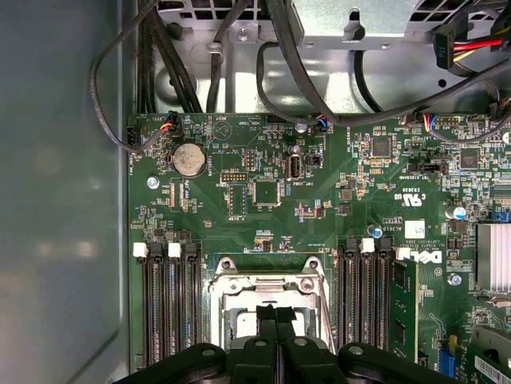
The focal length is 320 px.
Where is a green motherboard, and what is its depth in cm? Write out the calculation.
Pixel: (265, 195)
Endpoints: (129, 241), (476, 249)
Span in the image = sqrt((476 - 129)**2 + (249 - 241)**2) = 347 px
Physical span ~ 22.5 cm
Distance from the camera = focal length * physical span / span in the image = 320 * 22.5 / 347 = 20.7 cm
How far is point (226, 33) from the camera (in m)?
0.212
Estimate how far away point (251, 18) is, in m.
0.203
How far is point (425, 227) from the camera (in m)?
0.203
